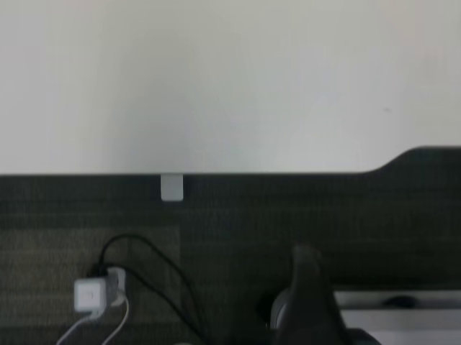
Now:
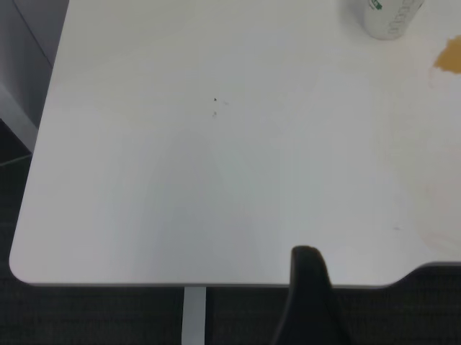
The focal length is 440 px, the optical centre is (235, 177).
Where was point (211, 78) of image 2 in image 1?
out of view
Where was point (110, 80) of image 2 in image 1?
out of view
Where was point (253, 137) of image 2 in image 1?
out of view
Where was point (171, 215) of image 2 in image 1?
[135, 96]
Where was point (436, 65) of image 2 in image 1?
out of view
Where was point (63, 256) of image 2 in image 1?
[16, 143]
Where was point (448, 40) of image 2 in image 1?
out of view
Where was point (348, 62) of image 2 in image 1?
out of view
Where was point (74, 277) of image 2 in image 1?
[33, 166]
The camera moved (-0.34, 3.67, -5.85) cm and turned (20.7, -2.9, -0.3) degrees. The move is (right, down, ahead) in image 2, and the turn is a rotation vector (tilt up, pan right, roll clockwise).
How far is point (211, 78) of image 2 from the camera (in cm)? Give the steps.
Match in image 1: out of view, so can't triangulate
Depth by eye ≈ 58.8 cm
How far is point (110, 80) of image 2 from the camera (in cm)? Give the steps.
Match in image 1: out of view, so can't triangulate
Depth by eye ≈ 59.1 cm
